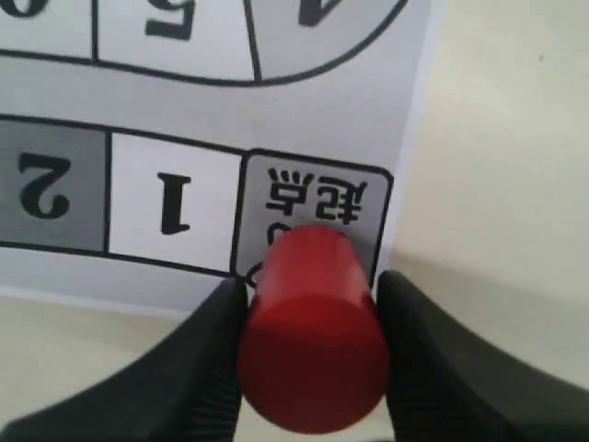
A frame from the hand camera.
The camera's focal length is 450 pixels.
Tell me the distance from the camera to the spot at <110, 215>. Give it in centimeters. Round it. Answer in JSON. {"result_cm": 17}
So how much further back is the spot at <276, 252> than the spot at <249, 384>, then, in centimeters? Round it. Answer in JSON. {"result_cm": 3}
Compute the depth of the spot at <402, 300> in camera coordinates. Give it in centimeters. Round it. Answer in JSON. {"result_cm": 10}
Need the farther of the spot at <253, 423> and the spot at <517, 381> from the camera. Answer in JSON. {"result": "spot at <253, 423>"}
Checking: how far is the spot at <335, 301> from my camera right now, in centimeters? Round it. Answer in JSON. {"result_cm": 10}
